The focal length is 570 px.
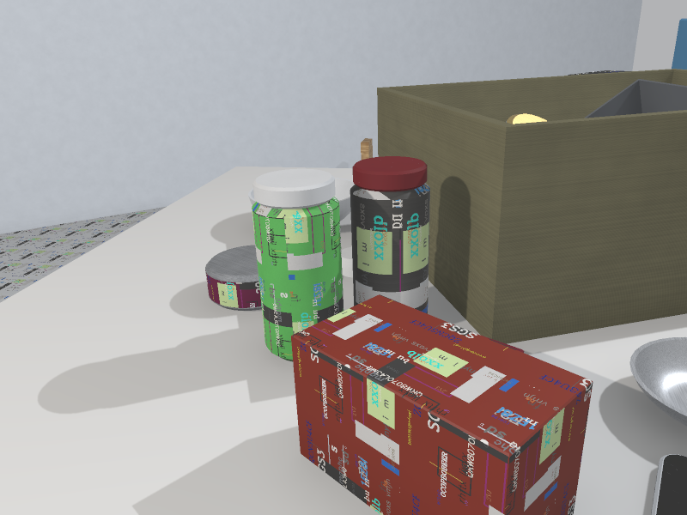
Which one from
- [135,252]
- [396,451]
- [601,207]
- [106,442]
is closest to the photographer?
[396,451]

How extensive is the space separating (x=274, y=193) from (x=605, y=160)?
239 millimetres

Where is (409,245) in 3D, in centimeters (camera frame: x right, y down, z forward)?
(5.0, -0.9, 43.7)

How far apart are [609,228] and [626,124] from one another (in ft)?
0.257

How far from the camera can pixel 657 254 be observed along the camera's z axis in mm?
457

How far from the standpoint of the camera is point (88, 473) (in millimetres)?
336

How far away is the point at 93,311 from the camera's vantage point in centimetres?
53.4

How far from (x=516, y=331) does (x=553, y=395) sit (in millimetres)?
201

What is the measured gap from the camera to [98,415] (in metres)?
0.387

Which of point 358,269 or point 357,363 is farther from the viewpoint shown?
point 358,269

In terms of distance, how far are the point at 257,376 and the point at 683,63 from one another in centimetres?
175.1

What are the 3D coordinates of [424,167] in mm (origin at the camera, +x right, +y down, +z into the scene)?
(61, -67, 431)

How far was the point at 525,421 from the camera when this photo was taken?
0.239 m

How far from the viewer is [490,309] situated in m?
0.443

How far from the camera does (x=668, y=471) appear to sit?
1.015 feet

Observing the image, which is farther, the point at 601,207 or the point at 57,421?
the point at 601,207

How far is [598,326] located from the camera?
0.469 meters

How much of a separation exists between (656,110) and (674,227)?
0.248m

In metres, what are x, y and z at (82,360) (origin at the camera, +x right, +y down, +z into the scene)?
(-0.206, 0.081, 0.454)

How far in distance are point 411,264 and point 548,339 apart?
0.413 ft

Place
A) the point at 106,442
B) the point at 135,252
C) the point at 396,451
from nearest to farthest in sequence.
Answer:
the point at 396,451
the point at 106,442
the point at 135,252

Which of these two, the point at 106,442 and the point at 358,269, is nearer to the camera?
the point at 106,442

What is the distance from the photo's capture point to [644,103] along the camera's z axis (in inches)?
25.38
